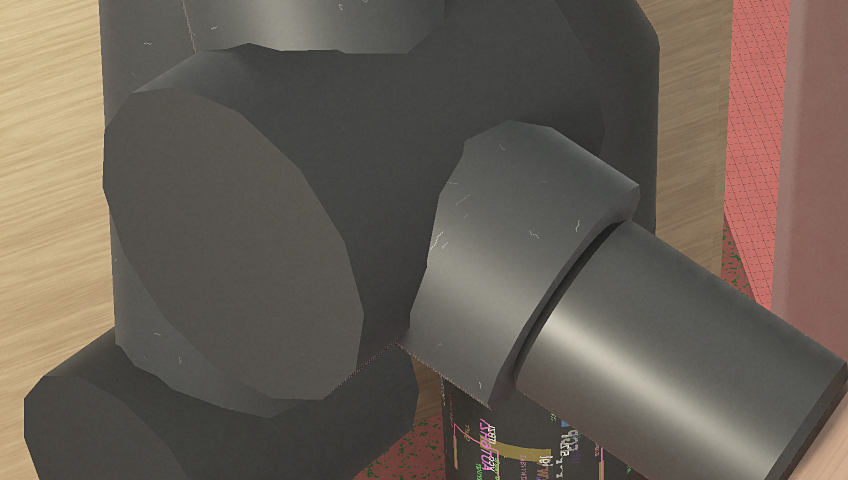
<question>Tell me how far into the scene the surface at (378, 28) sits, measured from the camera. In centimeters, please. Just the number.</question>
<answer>59.3</answer>
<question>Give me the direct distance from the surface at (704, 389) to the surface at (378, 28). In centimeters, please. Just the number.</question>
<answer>12.5</answer>
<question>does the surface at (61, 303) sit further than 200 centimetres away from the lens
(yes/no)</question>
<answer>no</answer>
